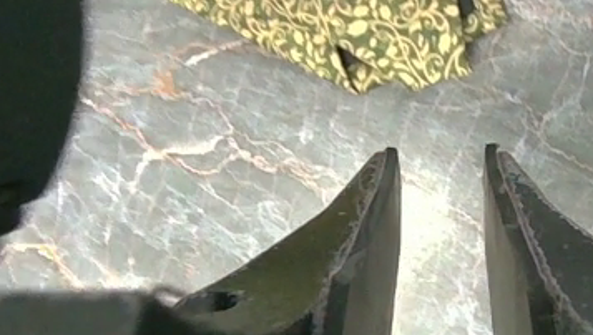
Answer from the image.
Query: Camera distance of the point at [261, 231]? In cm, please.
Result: 26.9
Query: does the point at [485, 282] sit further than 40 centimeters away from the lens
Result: no
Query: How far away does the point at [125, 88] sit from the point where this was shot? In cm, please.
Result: 30.0
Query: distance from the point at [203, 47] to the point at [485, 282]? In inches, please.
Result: 5.4
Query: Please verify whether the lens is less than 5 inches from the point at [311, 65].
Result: no
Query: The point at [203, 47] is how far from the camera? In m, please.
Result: 0.281
